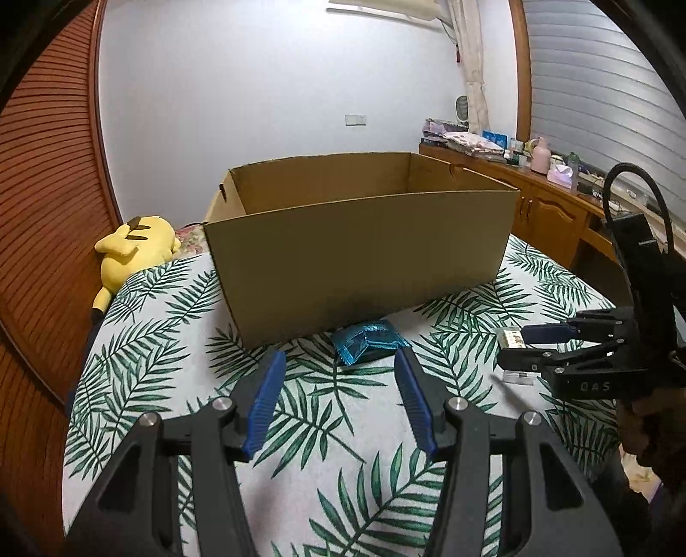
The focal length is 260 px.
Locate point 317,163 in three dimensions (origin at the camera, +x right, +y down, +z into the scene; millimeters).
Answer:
(-36, -185, 370)

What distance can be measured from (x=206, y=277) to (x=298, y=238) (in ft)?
0.705

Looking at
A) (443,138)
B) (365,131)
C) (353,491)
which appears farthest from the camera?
(365,131)

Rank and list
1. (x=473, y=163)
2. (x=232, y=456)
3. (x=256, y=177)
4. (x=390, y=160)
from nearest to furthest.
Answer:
(x=232, y=456) → (x=256, y=177) → (x=390, y=160) → (x=473, y=163)

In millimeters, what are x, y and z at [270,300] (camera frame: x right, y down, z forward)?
(-55, 12, 201)

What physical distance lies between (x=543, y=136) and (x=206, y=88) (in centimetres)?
238.8

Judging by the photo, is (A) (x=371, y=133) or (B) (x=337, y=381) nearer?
(B) (x=337, y=381)

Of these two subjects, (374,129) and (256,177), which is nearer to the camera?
(256,177)

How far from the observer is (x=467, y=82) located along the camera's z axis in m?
1.461

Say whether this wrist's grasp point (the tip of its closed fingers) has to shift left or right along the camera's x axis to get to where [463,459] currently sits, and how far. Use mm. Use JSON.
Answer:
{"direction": "right", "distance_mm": 32}

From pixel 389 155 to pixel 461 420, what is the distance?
0.421m

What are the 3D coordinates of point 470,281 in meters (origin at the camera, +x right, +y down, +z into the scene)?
(0.150, -0.003, 0.280)

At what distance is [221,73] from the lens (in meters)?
1.231

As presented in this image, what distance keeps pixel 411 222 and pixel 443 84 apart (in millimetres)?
2468

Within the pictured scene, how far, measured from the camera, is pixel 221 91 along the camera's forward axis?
1.316 m

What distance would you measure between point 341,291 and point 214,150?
1883 mm

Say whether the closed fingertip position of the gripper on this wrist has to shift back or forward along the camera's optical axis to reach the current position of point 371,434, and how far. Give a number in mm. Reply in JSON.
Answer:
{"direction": "forward", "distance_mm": 29}

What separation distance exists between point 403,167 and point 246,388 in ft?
1.418

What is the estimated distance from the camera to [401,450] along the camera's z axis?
0.484ft

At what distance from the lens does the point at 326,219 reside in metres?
0.175

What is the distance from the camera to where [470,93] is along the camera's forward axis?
1.471 meters

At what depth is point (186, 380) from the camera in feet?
0.628

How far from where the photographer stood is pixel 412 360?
10.5cm

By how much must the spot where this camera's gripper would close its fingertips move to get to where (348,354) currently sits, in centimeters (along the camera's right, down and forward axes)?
(0.6, 2.2, 7.7)

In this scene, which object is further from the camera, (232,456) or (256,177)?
(256,177)

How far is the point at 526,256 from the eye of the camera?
357 mm

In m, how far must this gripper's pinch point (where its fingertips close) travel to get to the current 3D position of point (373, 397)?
0.078
